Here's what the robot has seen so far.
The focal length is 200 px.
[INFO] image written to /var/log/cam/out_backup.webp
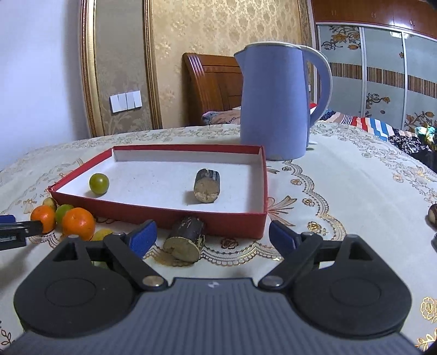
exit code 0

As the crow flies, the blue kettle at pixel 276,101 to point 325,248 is 32cm.
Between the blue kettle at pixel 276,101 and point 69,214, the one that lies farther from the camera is the blue kettle at pixel 276,101.
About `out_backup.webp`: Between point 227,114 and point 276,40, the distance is 137cm.
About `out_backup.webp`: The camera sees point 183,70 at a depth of 117cm.
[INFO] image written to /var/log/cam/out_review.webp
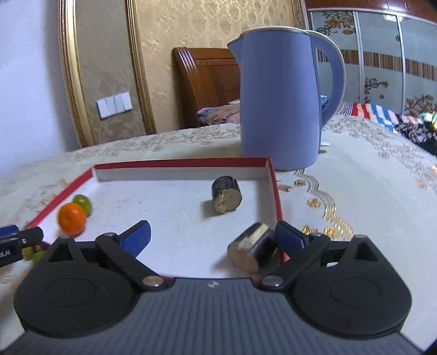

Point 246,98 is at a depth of 32cm.
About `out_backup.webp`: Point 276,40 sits 175cm from the camera.
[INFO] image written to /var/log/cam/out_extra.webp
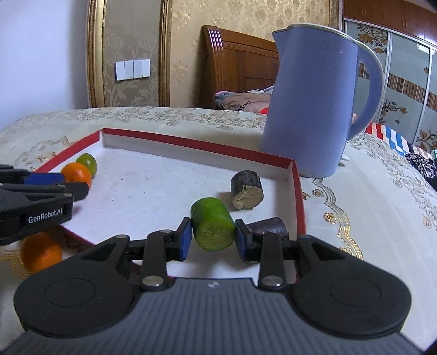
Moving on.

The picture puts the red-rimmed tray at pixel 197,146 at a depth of 28cm.
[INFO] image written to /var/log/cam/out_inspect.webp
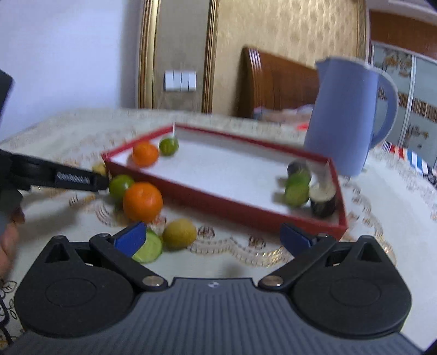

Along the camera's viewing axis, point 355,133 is 31cm out.
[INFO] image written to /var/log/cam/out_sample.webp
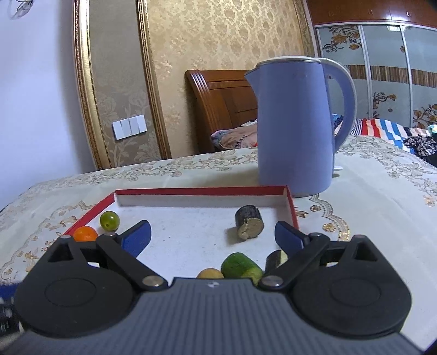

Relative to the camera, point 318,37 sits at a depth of 252cm.
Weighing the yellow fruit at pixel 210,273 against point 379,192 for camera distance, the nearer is the yellow fruit at pixel 210,273.
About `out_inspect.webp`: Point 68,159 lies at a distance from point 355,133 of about 55cm.
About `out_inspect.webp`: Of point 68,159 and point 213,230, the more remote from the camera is point 68,159.
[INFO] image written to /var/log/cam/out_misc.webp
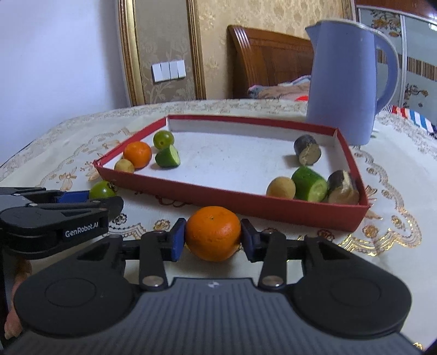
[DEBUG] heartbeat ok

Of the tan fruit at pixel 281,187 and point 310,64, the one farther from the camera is point 310,64.
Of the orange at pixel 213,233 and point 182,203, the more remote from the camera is point 182,203.
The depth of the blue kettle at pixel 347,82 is 27cm.
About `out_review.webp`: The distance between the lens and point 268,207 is 23cm.
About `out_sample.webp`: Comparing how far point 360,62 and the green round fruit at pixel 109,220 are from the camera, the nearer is the green round fruit at pixel 109,220.
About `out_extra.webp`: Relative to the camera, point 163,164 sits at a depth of 29cm.
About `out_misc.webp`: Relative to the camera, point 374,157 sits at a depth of 27cm.
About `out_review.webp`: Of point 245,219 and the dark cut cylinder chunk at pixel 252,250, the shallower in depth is the dark cut cylinder chunk at pixel 252,250.
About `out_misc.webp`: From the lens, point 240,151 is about 30cm away.
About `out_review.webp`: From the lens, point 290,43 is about 24cm away.
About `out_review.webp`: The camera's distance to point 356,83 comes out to 238cm.
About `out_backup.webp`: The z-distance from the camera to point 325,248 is 8cm.
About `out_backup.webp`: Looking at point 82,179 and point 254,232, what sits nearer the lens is point 254,232.
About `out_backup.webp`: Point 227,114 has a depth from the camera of 114cm.
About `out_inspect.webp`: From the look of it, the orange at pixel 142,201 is 19cm from the camera.
